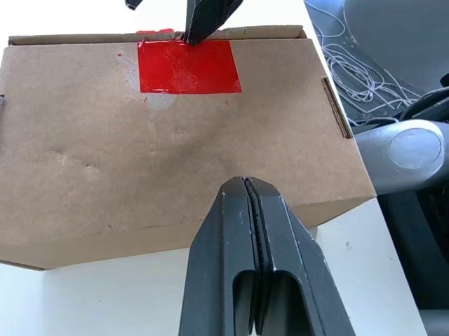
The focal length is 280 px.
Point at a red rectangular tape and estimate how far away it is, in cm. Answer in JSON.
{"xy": [173, 66], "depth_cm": 11.3}
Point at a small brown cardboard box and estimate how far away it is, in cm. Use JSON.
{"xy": [114, 169], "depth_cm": 9.2}
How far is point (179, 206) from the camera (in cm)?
8.3
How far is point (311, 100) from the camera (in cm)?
11.5
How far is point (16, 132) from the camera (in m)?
0.093
